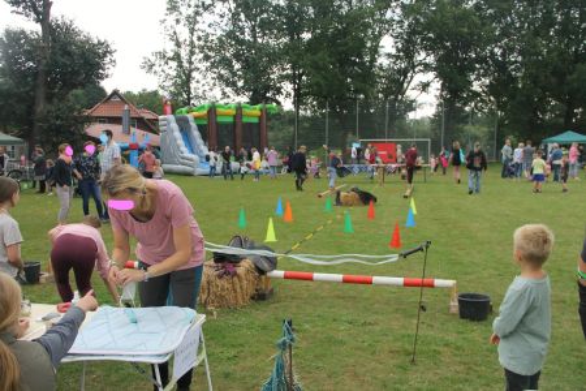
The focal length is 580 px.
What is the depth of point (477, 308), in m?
5.70
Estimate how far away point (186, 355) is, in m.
3.38
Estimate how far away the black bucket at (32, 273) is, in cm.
727.3
